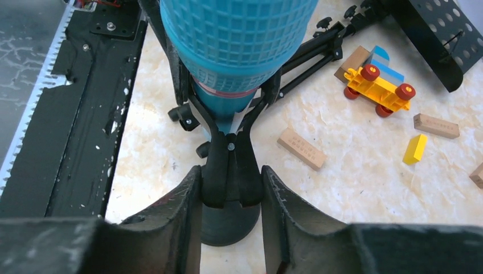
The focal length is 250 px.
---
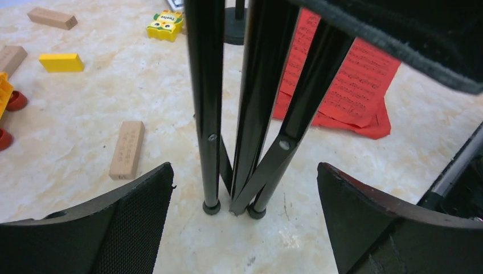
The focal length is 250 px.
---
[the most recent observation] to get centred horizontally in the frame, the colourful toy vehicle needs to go right.
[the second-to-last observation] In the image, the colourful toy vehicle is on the right.
